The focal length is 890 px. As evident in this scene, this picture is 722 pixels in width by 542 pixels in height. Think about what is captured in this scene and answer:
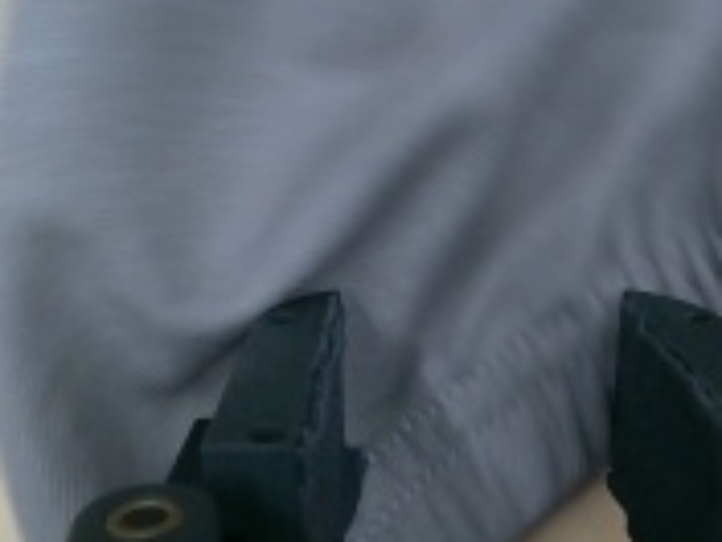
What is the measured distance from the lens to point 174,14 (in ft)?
0.35

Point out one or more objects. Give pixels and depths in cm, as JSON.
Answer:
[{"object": "pants", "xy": [445, 178], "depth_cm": 11.4}]

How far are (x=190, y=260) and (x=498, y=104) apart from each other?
4.3 cm

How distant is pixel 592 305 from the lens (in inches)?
4.63

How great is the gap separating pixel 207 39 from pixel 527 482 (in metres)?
0.07

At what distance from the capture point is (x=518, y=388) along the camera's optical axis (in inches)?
4.54

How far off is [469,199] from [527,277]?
0.01 meters

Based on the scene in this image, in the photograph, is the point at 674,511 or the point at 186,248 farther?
the point at 186,248

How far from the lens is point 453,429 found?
115 mm

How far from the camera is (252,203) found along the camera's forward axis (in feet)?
0.37

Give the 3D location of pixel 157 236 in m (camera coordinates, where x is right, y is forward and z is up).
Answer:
(-0.025, 0.112, 0.004)

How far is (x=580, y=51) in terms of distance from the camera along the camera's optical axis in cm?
11.5

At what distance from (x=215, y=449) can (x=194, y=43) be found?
0.06 metres

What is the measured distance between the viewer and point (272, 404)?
0.261ft

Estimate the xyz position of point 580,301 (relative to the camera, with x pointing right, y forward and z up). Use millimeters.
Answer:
(29, 117, -4)

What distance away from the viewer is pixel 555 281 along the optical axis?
0.12 m

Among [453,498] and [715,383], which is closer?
[715,383]
